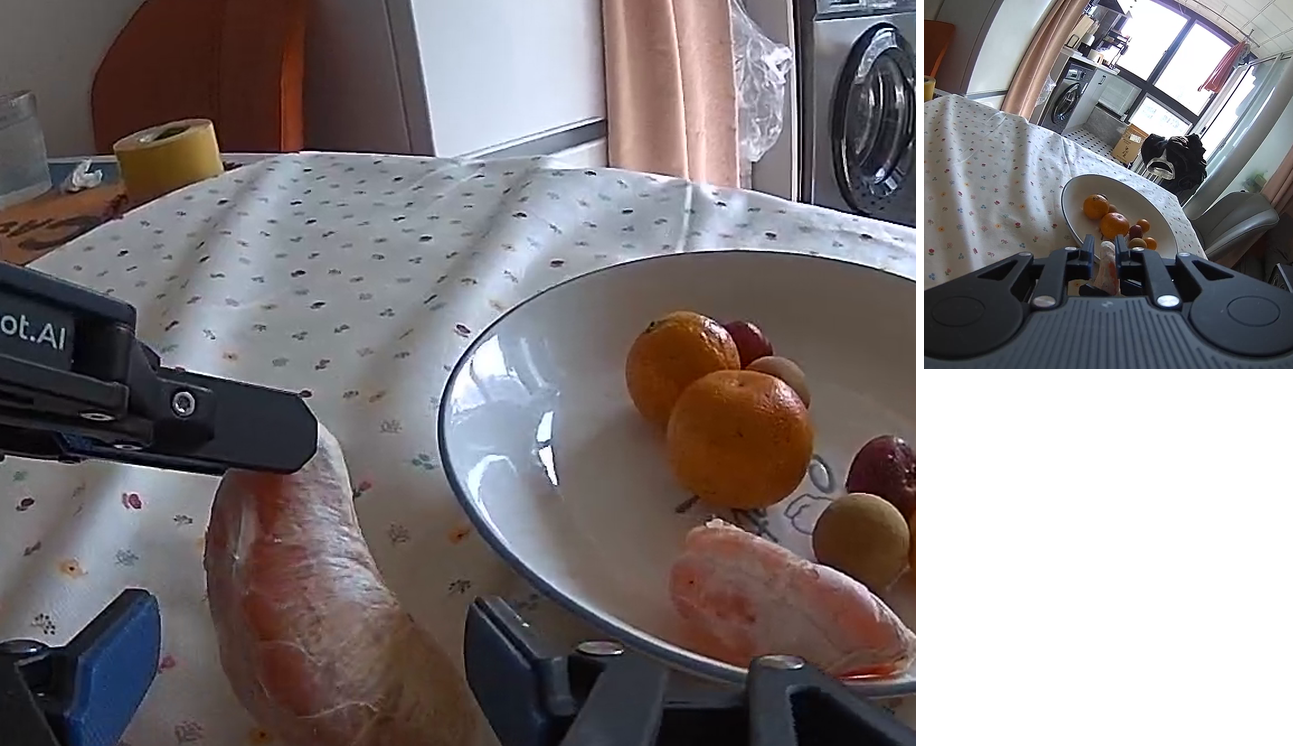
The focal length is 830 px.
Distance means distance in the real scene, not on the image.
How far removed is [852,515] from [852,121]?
5.584 ft

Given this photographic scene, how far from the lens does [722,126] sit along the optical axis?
128.5 cm

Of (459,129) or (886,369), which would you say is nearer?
(886,369)

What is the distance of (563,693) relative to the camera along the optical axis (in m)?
0.091

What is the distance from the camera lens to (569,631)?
21.2cm

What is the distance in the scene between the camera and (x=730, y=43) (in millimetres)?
1220

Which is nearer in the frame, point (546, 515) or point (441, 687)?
point (441, 687)

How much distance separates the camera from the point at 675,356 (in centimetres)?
26.2

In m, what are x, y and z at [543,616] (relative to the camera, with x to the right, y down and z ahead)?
(0.024, 0.065, 0.218)

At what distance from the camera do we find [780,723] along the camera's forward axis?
0.247 ft

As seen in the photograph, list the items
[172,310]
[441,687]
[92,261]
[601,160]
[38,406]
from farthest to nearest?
[601,160] → [92,261] → [172,310] → [441,687] → [38,406]

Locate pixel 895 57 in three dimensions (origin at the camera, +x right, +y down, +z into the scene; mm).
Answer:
(1036, -716, 1641)

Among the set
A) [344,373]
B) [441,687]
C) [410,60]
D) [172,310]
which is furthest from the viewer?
[410,60]

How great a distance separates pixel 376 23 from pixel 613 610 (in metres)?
1.011

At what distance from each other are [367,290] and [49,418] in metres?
0.293

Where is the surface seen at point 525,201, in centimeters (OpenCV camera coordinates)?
(3.9, -9.5, 46.4)

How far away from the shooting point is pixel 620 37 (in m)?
1.180

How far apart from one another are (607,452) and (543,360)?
0.040m

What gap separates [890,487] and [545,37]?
105.6 centimetres

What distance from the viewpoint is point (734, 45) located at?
122.1 cm

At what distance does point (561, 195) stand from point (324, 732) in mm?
382

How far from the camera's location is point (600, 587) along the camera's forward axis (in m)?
0.220

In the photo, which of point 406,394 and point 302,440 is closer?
point 302,440
